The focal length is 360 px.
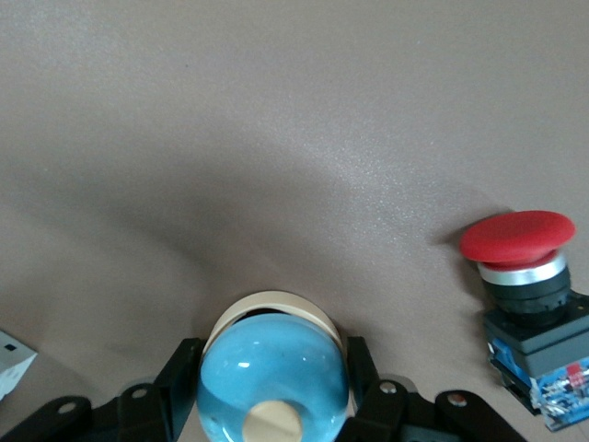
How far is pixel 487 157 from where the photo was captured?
14.8 cm

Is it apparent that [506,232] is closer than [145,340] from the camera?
Yes

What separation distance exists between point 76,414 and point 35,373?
0.240 feet

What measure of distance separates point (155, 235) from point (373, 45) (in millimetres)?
118

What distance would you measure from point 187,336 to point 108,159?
0.08 meters

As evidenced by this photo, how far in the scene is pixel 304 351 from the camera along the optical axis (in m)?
0.13

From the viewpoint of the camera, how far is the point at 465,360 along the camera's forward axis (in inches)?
6.15

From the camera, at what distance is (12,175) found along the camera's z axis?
5.66 inches

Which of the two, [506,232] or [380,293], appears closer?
[506,232]

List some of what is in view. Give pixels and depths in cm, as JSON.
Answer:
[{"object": "blue bell", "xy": [273, 378], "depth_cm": 12.1}]

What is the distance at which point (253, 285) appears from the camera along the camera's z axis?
151mm

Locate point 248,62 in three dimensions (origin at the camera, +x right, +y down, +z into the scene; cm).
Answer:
(-1.9, -6.4, 14.2)

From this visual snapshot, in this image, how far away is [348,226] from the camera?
14.9 centimetres

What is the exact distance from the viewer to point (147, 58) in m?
0.14

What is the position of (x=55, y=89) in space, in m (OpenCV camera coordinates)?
(-0.096, -0.053, 0.141)

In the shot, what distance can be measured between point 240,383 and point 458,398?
69 millimetres

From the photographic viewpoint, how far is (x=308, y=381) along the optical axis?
4.84 inches
